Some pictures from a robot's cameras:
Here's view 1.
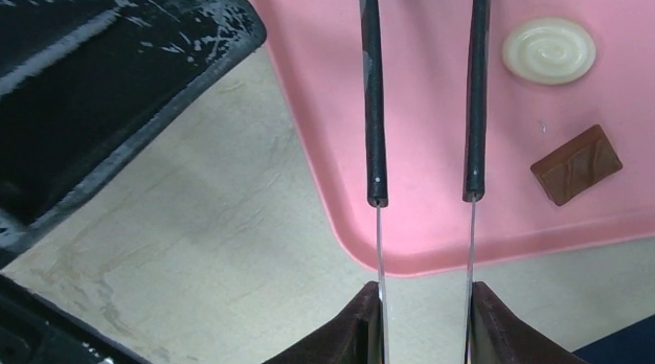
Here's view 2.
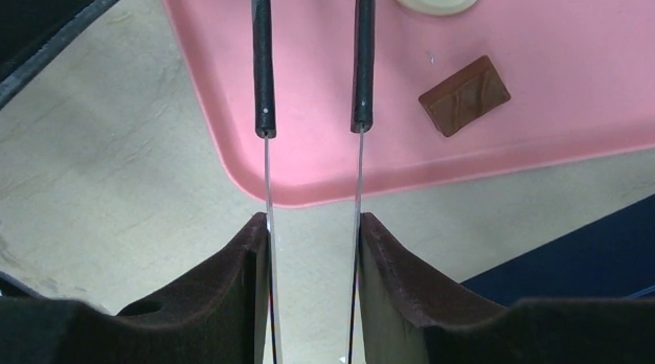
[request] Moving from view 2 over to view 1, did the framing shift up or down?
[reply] up
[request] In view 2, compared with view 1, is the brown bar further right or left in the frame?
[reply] left
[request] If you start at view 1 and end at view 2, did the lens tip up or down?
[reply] down
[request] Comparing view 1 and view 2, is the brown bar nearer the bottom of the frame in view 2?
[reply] no
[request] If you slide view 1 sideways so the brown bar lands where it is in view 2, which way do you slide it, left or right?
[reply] left
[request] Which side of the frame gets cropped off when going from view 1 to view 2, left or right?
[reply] left
